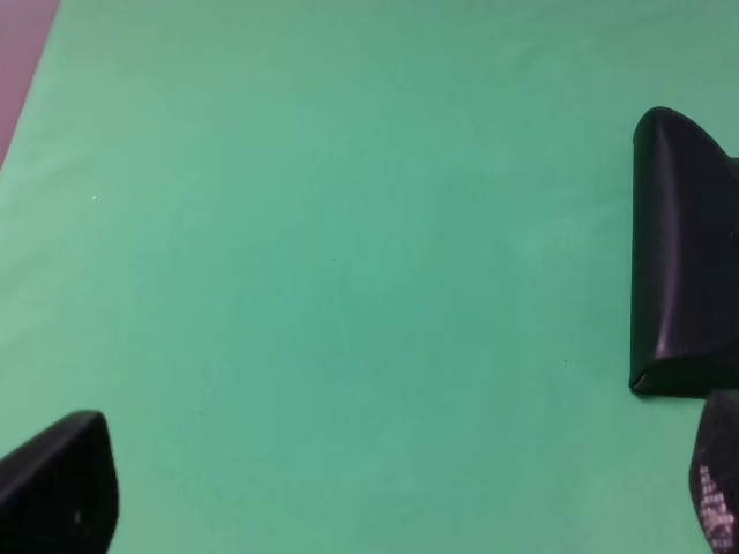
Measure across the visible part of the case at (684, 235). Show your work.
Real size ≈ 15.7 cm
Endpoints: (684, 115), (684, 396)
Size in the image = 396 - 115 = 281 px
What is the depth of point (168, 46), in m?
0.51
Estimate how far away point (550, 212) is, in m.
0.42
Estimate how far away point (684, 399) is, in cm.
35.0
